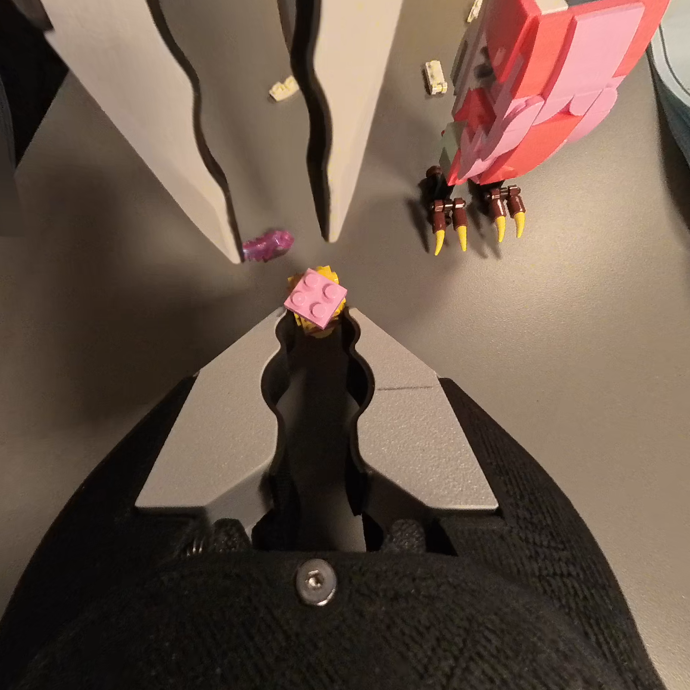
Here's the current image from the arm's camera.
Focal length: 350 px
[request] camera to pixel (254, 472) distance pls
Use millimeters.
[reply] The depth is 69 mm.
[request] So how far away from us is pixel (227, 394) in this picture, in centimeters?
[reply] Close to 8.8 cm.
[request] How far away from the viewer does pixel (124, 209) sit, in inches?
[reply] That's 6.8 in.
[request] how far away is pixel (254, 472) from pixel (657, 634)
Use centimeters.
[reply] Looks like 14.8 cm.
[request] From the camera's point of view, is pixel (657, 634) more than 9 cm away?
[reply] yes
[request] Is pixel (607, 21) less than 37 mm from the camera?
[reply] no
